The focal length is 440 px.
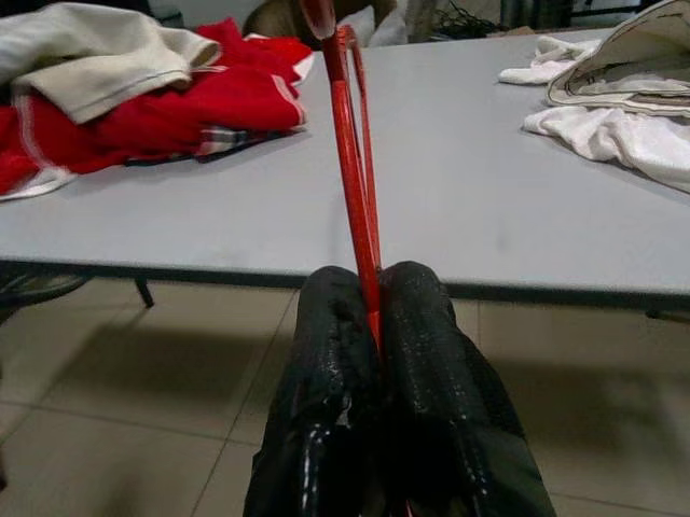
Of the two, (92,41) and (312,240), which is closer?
(312,240)

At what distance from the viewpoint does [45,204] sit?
0.373 m

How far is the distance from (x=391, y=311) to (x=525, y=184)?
0.281m

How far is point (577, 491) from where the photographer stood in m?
0.812

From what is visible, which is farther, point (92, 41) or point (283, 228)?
point (92, 41)

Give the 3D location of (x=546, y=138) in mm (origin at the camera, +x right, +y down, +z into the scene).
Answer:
(177, -105, 383)

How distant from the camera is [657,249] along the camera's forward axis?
0.249 metres

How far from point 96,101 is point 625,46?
0.515 metres

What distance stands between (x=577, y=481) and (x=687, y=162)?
29.27 inches

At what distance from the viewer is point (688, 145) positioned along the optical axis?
1.031 feet

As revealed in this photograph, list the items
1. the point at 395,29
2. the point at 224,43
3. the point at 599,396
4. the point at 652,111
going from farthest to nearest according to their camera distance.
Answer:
the point at 395,29 > the point at 599,396 > the point at 224,43 > the point at 652,111

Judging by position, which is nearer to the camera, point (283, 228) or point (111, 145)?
point (283, 228)

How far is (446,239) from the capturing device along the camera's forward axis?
276 mm

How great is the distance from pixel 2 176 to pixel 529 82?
0.570 m

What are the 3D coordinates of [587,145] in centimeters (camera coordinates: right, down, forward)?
(19.7, -9.1, 35.4)

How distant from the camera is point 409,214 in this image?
11.92 inches

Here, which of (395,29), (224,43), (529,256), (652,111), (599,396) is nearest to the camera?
(529,256)

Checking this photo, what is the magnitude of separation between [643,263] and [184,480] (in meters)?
0.948

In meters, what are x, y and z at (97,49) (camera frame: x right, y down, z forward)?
(-0.269, -0.227, 0.469)

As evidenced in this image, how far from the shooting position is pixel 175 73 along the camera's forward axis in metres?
0.426

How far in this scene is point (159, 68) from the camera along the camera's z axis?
42.0 cm

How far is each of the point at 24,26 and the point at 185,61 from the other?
0.160 m

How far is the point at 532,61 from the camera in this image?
1.952 ft
